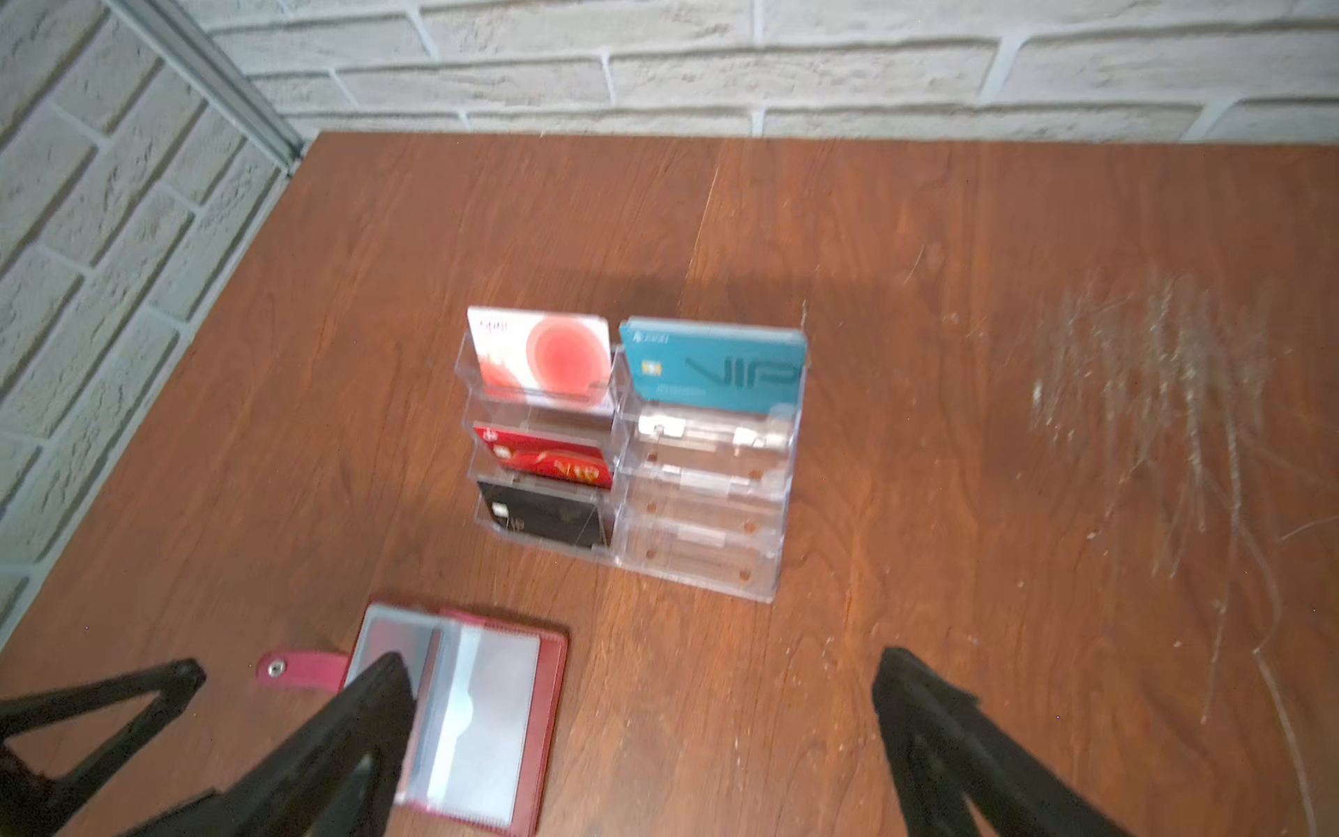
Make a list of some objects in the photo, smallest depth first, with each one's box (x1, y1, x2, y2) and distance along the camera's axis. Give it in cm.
1. teal VIP card: [620, 318, 807, 414]; 23.9 cm
2. white and red card: [468, 306, 613, 414]; 27.0 cm
3. clear plastic card holder: [455, 330, 614, 420]; 27.6 cm
4. red card: [474, 423, 612, 489]; 29.3 cm
5. black card: [478, 479, 609, 548]; 30.2 cm
6. clear plastic card holder: [614, 508, 781, 602]; 30.3 cm
7. clear plastic card holder: [469, 446, 617, 563]; 31.1 cm

